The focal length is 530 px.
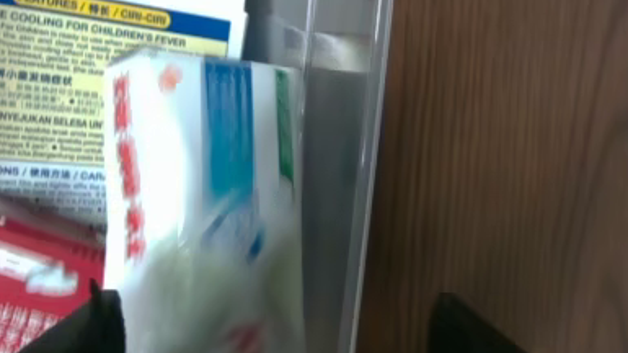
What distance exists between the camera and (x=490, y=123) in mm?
287

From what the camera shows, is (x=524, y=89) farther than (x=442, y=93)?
Yes

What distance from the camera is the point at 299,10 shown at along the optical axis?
222mm

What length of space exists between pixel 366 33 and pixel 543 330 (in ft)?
0.726

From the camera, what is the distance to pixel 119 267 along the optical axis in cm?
14.1

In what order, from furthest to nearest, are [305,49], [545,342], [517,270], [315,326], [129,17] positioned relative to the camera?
[545,342]
[517,270]
[315,326]
[305,49]
[129,17]

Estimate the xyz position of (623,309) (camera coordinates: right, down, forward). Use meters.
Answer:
(0.208, 0.089, 0.377)

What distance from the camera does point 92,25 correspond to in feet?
0.546

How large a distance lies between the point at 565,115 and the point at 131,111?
0.855 ft

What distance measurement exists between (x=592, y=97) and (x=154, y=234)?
11.15 inches

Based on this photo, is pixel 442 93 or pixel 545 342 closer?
pixel 442 93

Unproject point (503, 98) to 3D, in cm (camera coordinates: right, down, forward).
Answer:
(10.1, -4.2, 28.8)

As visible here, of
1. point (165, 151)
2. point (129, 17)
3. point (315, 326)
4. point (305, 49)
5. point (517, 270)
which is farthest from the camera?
point (517, 270)

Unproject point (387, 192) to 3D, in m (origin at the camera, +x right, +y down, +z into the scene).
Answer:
(0.035, 0.007, 0.263)

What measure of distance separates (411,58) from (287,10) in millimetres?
69

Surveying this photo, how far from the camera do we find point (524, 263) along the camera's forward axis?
0.320 m

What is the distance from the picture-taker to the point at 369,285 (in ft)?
0.882

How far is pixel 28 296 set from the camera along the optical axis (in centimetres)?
13.6

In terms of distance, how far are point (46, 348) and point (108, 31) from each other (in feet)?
0.416

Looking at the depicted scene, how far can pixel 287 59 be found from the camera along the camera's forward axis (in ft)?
0.734

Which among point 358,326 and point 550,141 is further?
point 550,141

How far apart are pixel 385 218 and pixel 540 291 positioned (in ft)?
0.425

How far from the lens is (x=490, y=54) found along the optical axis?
0.278 metres
